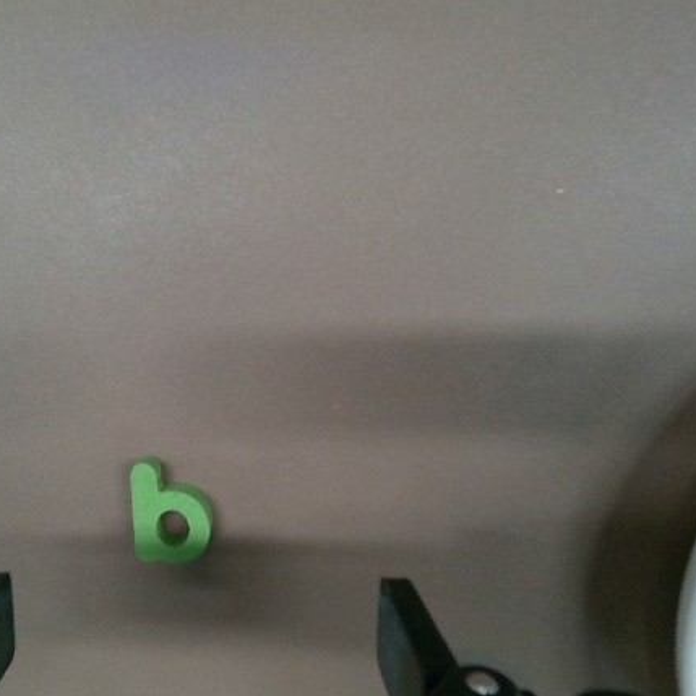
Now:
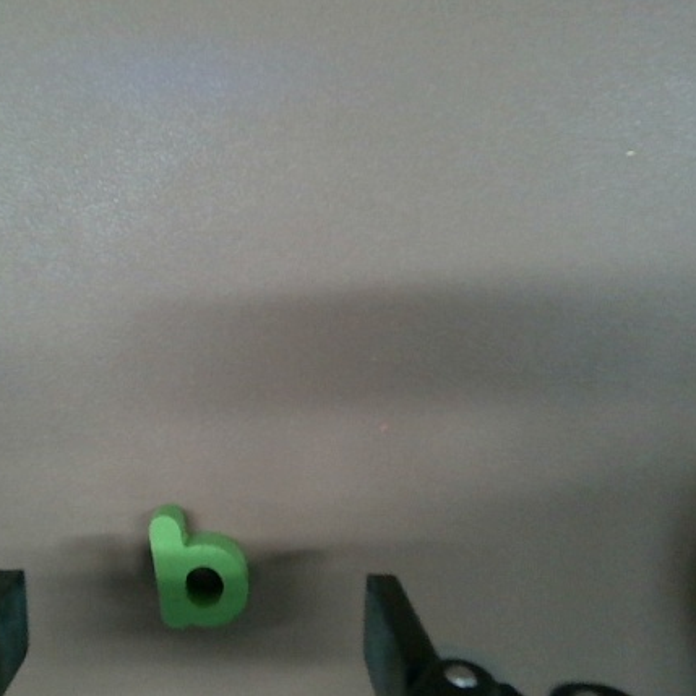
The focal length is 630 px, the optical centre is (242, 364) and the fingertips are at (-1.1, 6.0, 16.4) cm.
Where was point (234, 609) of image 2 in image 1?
[197, 550]
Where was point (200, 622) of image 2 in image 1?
[167, 558]
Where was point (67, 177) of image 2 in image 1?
[88, 171]
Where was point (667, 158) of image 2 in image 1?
[590, 198]
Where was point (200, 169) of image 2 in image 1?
[200, 174]
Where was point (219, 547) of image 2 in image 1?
[189, 496]
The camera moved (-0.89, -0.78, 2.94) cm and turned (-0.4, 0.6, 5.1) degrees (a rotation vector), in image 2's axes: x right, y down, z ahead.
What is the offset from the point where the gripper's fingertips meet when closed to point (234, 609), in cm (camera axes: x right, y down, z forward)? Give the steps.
In image 1: (197, 550)
Lens distortion: small
Corrected for the turn = (197, 550) rotated by (0.4, -0.6, -5.1) degrees = (207, 549)
Parallax in y = 549 - 609 = -60 px
Pixels from centre = 549 - 364 = 185 px
Depth = (focal length * move down - pixels from centre * move ahead) / parallax = (630 * (-0.78) - 185 * 2.94) / (-60) = (-491.4 - 543.9) / (-60) = -1035.3 / (-60) = 17.3 cm
Right of the camera = (x - centre x) * depth / focal length = (234 - 242) * 17.3 / 630 = -0.2 cm
Down from the camera = (y - centre y) * depth / focal length = (609 - 364) * 17.3 / 630 = 6.7 cm
From the fingertips = (right, down, depth) - fingertips = (-0.2, 6.7, 17.3) - (-1.1, 6.0, 16.4) = (0.9, 0.7, 0.9) cm
Between the fingers? maybe
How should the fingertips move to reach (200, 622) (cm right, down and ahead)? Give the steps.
In image 1: (167, 558)
Lens distortion: small
Corrected for the turn = (167, 558) rotated by (0.4, -0.6, -5.1) degrees = (178, 560)
Parallax in y = 560 - 622 = -62 px
Pixels from centre = 560 - 364 = 196 px
Depth = (focal length * move down - pixels from centre * move ahead) / parallax = (630 * (-0.78) - 196 * 2.94) / (-62) = (-491.4 - 576.24) / (-62) = -1067.64 / (-62) = 17.2 cm
Right of the camera = (x - centre x) * depth / focal length = (200 - 242) * 17.2 / 630 = -1.1 cm
Down from the camera = (y - centre y) * depth / focal length = (622 - 364) * 17.2 / 630 = 7.0 cm
From the fingertips = (right, down, depth) - fingertips = (-1.1, 7.0, 17.2) - (-1.1, 6.0, 16.4) = (0.0, 1.0, 0.8) cm
Between the fingers? maybe
